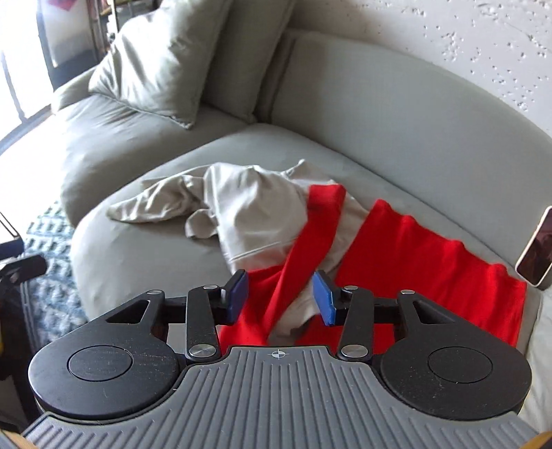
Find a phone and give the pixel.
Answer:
(536,253)

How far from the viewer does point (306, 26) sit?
643mm

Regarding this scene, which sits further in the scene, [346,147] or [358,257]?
[346,147]

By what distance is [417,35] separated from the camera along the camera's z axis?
17.69 inches

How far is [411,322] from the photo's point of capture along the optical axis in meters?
0.07

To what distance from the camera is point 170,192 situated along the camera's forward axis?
0.42m

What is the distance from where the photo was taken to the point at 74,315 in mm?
615

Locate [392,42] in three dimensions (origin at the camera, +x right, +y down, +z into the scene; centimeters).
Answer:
(28.4, -45.6, 51.1)

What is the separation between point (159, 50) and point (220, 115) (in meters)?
0.31

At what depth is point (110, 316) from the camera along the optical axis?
0.07 meters

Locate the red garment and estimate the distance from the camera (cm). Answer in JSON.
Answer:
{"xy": [432, 249], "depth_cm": 39.9}

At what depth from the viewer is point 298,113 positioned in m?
0.67

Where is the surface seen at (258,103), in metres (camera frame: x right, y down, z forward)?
(-0.070, -0.341, 0.716)

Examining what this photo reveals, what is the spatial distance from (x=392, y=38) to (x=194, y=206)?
62.6 centimetres

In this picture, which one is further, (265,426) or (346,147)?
(346,147)

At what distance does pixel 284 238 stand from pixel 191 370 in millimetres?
305

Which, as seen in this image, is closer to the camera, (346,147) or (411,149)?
(411,149)

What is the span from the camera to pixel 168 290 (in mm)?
330

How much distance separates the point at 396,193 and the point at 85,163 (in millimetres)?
764
